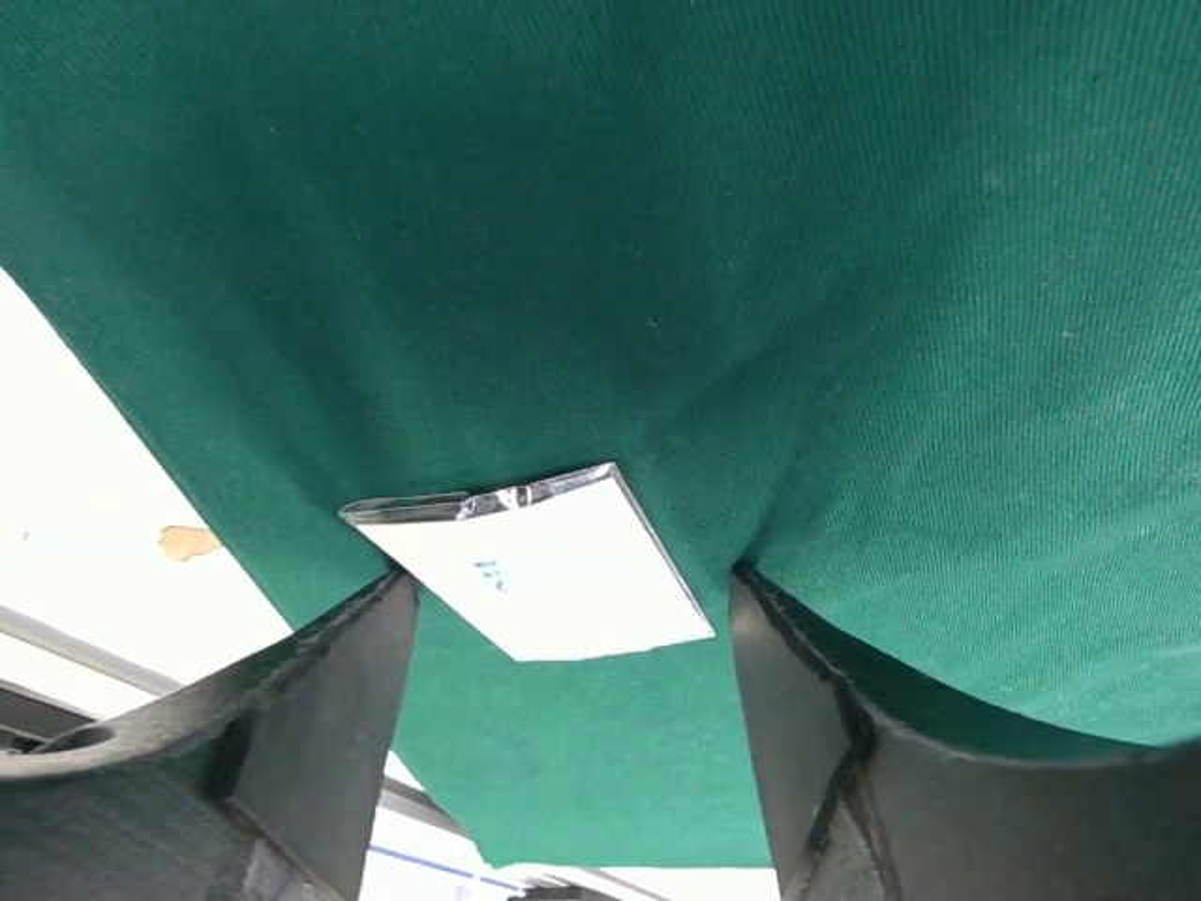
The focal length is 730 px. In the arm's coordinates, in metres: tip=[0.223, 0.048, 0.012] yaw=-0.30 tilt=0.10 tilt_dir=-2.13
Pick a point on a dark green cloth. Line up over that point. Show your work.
Dark green cloth: pixel (845, 267)
Where the gripper would land: (572, 577)
Gap right in the image ≈ 0.034 m
Gap up in the image ≈ 0.080 m
Image right, in the arm's axes = (cos(yaw), sin(yaw)) = (cos(-0.30), sin(-0.30)) = (0.955, -0.296)
Image up, in the arm's axes = (-sin(yaw), cos(yaw)) = (0.296, 0.955)
Move = gap right × image right + gap up × image up = 0.034 × (0.955, -0.296) + 0.080 × (0.296, 0.955) = (0.056, 0.066) m
Target = tip + move = (0.223, 0.048) + (0.056, 0.066) = (0.279, 0.114) m
Distance to move = √(0.056² + 0.066²) = 0.087 m
Lined up before the move (within 0.02 m)? 0.087 ≥ 0.02, so no
